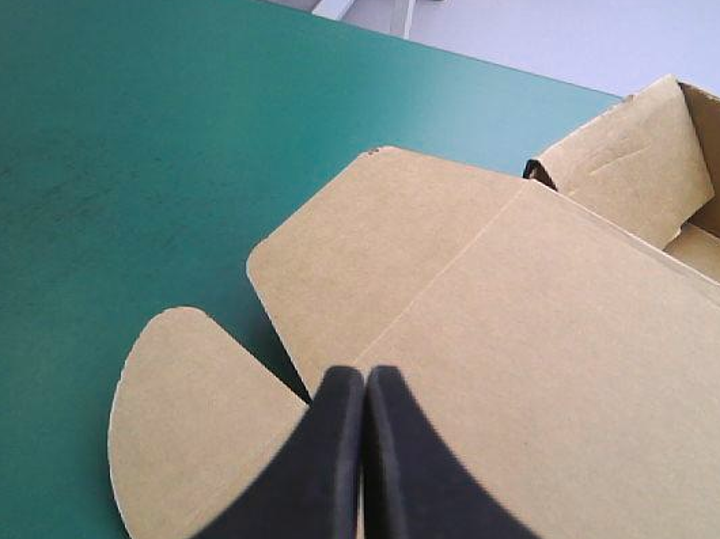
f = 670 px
depth of the spot at <127, 336>
[cm] Answer: 39.1 cm
What's the camera's distance to the spot at <313, 391>? [cm] Answer: 33.5 cm
the depth at the spot at <481, 538>? [cm] Answer: 7.1 cm
The spot at <313, 391> to the spot at <511, 25>, how far? [cm] Answer: 213.1 cm
please estimate depth for the spot at <170, 82>
[cm] Answer: 59.3 cm
Seen from the camera, which is farther off, the spot at <239, 179> or the spot at <711, 426>? Answer: the spot at <239, 179>
